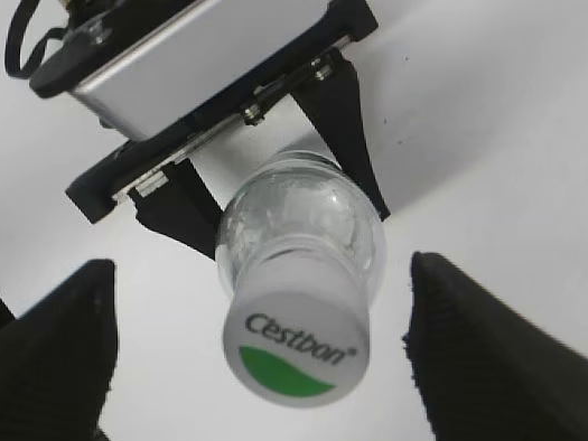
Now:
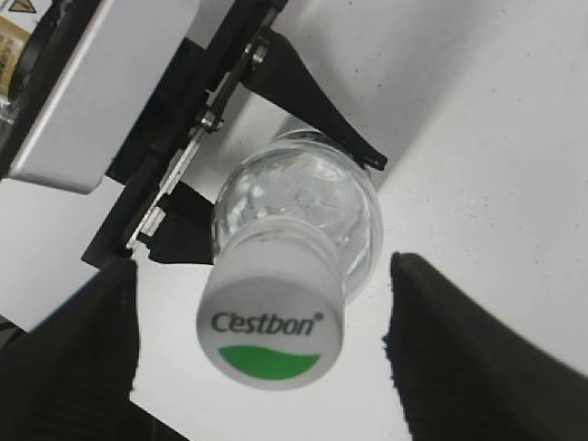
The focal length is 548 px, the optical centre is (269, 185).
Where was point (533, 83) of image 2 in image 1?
[533, 200]
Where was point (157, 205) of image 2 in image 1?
[161, 169]
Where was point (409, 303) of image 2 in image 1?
on the gripper
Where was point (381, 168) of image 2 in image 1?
[381, 221]
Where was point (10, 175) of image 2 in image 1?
[75, 91]
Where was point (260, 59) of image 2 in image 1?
[321, 77]
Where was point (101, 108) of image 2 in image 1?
[194, 66]
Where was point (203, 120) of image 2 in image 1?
[247, 110]
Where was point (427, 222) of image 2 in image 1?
[389, 283]
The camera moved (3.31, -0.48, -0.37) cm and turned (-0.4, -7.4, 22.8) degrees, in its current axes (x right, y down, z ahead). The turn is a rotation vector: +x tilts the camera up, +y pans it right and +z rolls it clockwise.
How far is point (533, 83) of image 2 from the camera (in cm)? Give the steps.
In image 1: (533, 200)
Lens distortion: small
Corrected for the turn = (533, 200) rotated by (0.4, 7.4, -22.8) degrees = (608, 71)
Shift in x = 608 - 533 = 75 px
Pixels from centre = 608 - 269 = 339 px
Depth = (focal length × move right - pixels from centre × move ahead) / shift = (548 × 3.31 - 339 × (-0.37)) / 75 = (1813.88 - (-125.43)) / 75 = 1939.31 / 75 = 25.9 cm
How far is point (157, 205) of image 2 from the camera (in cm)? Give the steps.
In image 1: (161, 169)
Lens distortion: small
Corrected for the turn = (161, 169) rotated by (0.4, 7.4, -22.8) degrees = (233, 194)
Shift in x = 233 - 157 = 76 px
Pixels from centre = 233 - 269 = -36 px
Depth = (focal length × move right - pixels from centre × move ahead) / shift = (548 × 3.31 - (-36) × (-0.37)) / 76 = (1813.88 - 13.32) / 76 = 1800.56 / 76 = 23.7 cm
